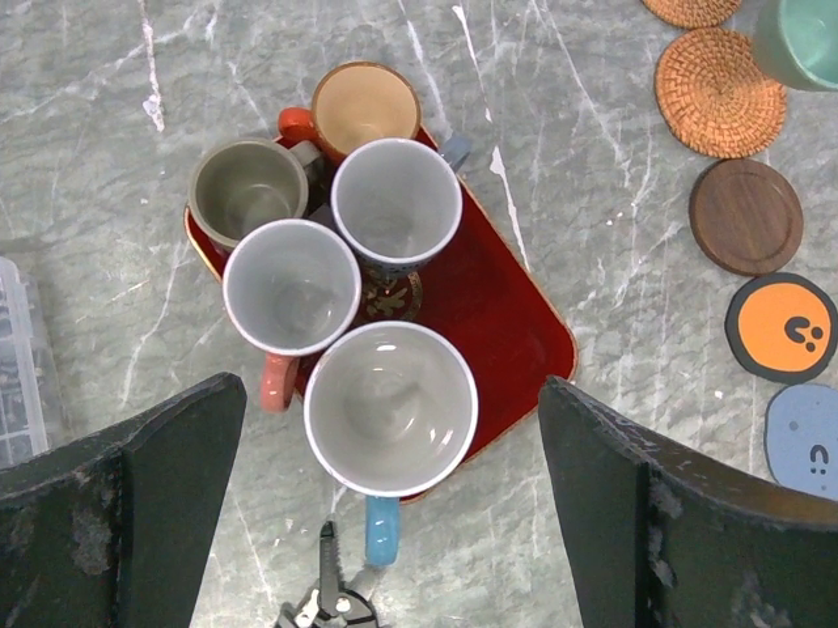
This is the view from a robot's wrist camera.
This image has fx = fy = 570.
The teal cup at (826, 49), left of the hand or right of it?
Right.
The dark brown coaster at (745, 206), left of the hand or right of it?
Right.
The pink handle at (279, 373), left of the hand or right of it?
Left.
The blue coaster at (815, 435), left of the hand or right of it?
Right.
